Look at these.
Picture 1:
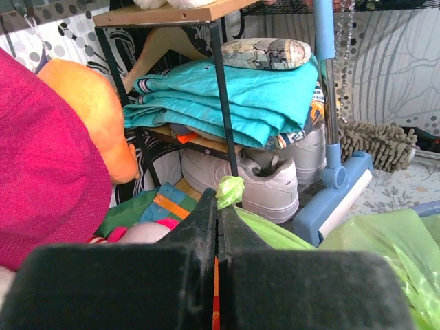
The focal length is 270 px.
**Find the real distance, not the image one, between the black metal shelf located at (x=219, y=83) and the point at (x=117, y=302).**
27.9 centimeters

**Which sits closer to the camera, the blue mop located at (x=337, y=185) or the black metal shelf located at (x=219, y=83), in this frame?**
the black metal shelf

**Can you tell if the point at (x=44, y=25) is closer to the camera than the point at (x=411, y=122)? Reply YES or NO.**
YES

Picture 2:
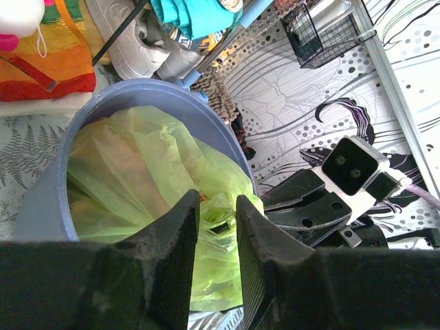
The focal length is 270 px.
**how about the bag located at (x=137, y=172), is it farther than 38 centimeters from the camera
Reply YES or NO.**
NO

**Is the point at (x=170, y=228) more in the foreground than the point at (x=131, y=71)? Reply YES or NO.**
YES

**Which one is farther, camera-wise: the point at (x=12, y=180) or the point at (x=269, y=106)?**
the point at (x=269, y=106)

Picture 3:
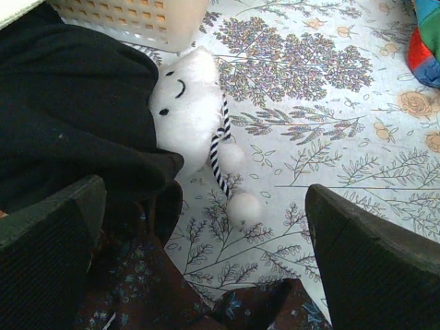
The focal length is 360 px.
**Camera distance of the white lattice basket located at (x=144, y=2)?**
27.0 centimeters

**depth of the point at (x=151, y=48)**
31.9 centimeters

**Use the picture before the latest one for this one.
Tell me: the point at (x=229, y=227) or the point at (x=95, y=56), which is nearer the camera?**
the point at (x=229, y=227)

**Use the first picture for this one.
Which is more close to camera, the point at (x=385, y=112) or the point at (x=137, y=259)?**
the point at (x=137, y=259)

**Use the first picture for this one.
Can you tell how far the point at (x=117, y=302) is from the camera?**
3.1 centimeters

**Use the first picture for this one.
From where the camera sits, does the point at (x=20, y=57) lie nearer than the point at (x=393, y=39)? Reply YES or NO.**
YES

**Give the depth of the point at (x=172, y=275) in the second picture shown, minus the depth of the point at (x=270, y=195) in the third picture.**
-20.2 centimeters

